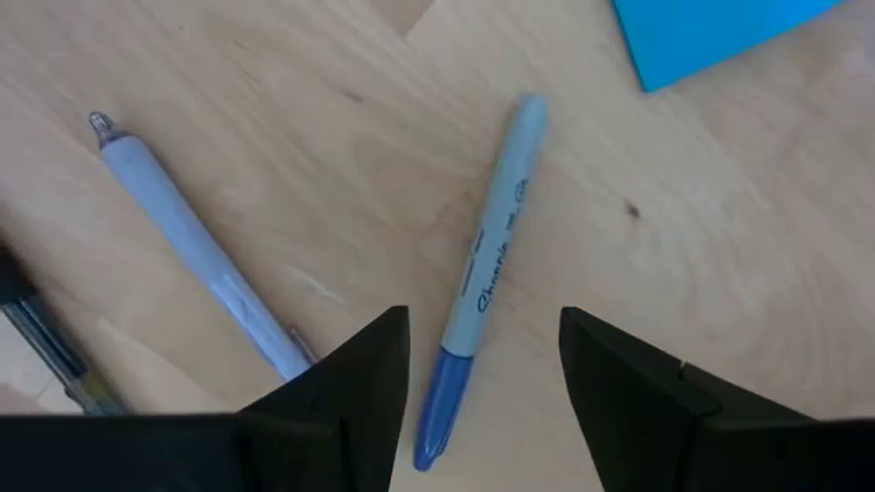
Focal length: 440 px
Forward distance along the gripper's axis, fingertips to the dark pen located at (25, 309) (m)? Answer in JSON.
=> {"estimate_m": 0.035}
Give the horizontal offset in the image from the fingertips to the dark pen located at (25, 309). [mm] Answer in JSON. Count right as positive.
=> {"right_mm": -150}
